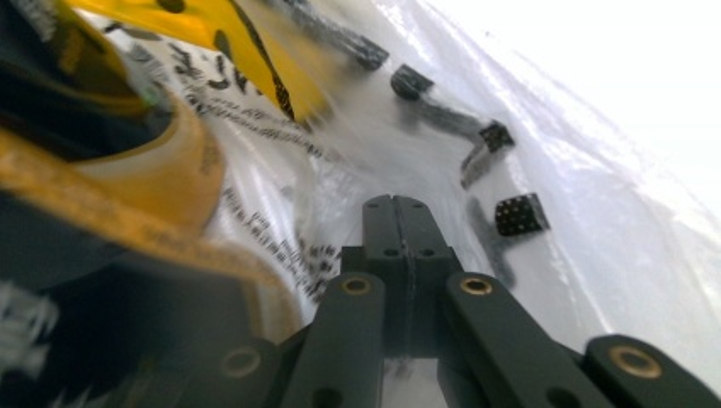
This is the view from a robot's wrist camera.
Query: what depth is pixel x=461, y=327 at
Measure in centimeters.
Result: 6.4 centimeters
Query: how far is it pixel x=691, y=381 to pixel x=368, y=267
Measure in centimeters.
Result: 5.5 centimeters
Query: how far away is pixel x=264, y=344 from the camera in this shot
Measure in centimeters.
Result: 6.0 centimeters
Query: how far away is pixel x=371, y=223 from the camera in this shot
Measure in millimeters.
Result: 95 millimeters
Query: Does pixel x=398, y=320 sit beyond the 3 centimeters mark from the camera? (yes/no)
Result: yes
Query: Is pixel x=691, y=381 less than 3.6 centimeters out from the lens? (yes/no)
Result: no
